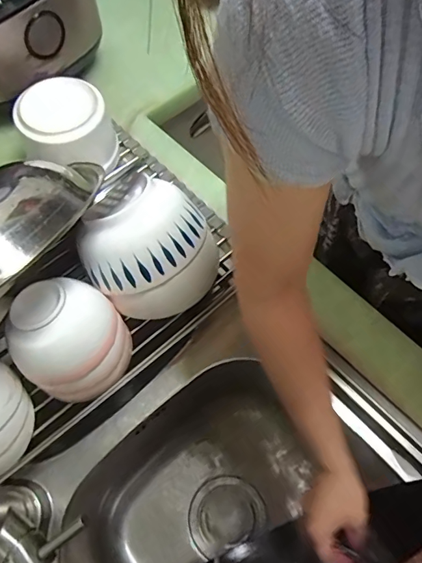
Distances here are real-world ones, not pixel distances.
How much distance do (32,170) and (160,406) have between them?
0.977 feet

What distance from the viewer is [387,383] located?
0.51m

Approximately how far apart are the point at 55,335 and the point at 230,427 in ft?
1.18

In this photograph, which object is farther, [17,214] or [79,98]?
[79,98]

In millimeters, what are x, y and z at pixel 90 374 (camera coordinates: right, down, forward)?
(-124, 95, 450)

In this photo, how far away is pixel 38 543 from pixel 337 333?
1.236ft

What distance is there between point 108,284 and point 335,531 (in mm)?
348

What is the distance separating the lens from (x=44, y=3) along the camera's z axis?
564 millimetres

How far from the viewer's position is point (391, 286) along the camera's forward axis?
59.0 centimetres

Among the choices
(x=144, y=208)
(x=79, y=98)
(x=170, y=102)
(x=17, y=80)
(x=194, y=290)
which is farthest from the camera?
(x=170, y=102)

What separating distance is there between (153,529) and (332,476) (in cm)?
31.0

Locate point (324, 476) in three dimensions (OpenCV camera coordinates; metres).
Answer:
(0.119, 0.205, 0.467)

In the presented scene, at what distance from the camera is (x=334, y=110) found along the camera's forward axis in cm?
22.2

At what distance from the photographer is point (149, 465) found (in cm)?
64.0

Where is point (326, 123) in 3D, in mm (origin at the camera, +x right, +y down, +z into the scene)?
(61, -83, 231)

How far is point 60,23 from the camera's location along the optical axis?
1.951 ft

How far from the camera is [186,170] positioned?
62.4cm

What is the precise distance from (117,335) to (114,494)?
0.28 meters

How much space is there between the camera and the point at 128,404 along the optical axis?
515mm

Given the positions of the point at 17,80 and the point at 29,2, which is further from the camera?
the point at 17,80

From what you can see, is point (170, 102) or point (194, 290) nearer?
point (194, 290)

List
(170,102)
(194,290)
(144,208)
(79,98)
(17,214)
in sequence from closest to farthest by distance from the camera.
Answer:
(17,214), (144,208), (194,290), (79,98), (170,102)

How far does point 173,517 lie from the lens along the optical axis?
0.65m
